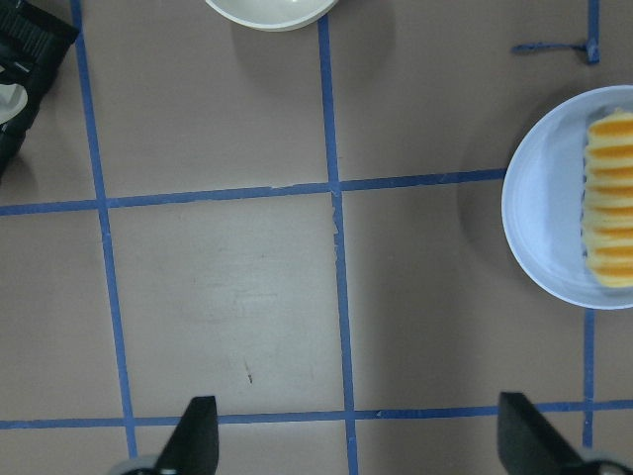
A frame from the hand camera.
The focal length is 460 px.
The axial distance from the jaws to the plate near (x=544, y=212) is 28.5 centimeters.
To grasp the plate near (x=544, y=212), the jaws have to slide right.
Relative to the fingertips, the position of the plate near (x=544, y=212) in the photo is higher.
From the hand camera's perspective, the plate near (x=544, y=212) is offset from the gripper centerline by 5.3 centimeters up.
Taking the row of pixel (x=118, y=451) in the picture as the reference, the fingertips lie above it.
